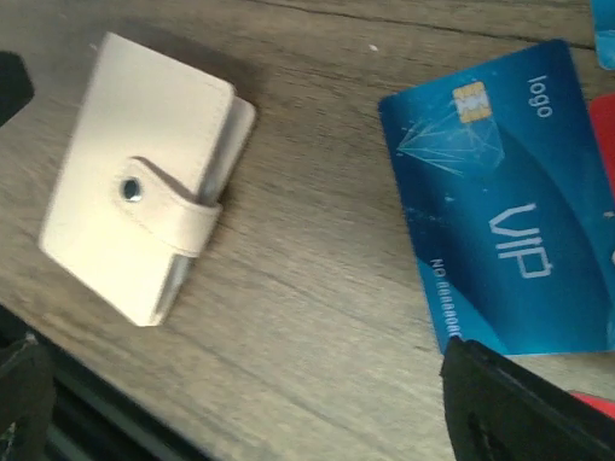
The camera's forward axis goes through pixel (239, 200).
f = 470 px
> from the fingertips to the blue VIP card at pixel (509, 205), what's the x, y, z offset in cm? axes are x right, y down, z forward.
(7.7, -3.3, 4.1)
